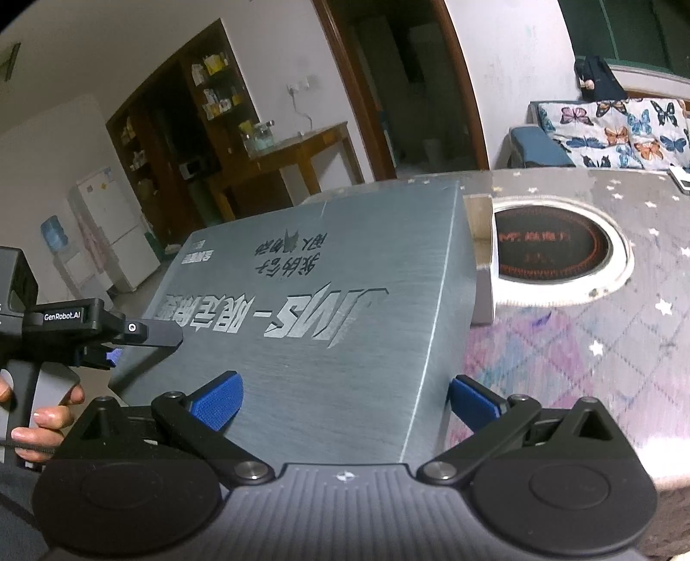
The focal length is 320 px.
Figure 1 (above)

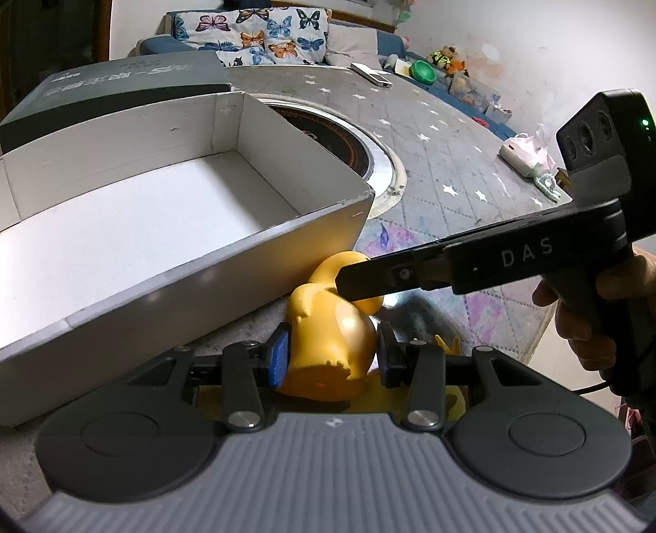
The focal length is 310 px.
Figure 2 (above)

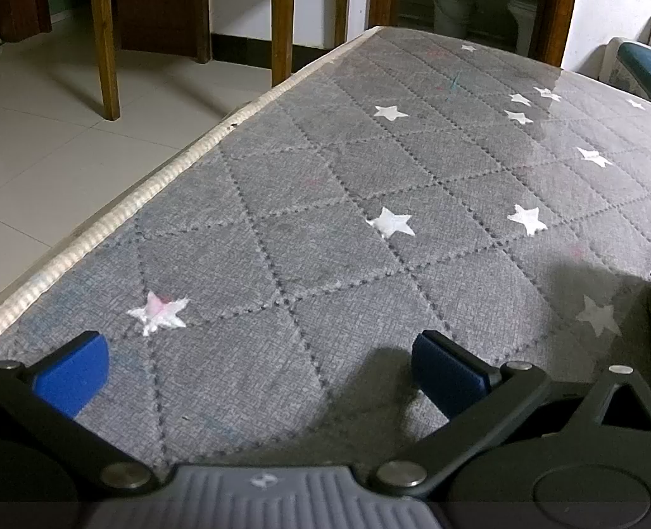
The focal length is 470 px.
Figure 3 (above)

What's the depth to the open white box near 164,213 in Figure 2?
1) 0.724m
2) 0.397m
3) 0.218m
3)
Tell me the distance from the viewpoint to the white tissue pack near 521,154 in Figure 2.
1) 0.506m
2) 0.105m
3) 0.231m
1)
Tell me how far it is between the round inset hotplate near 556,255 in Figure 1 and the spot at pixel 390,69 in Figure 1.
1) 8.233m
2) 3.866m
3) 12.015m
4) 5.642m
2)
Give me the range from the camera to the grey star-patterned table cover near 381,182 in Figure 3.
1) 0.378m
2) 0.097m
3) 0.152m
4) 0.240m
4)
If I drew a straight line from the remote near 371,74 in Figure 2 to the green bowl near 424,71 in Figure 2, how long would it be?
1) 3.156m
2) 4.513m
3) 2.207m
3)
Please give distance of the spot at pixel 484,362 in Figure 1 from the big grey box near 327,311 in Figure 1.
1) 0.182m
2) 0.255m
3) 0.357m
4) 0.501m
1)
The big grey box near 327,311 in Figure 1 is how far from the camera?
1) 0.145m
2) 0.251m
1)
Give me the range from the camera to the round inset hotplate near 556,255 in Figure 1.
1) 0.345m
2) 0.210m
1)
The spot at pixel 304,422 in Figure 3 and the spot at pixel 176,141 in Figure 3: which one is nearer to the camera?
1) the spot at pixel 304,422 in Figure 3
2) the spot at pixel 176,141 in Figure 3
1)
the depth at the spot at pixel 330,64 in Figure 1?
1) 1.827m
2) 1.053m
1)
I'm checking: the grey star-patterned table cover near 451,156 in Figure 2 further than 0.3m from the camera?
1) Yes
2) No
1)
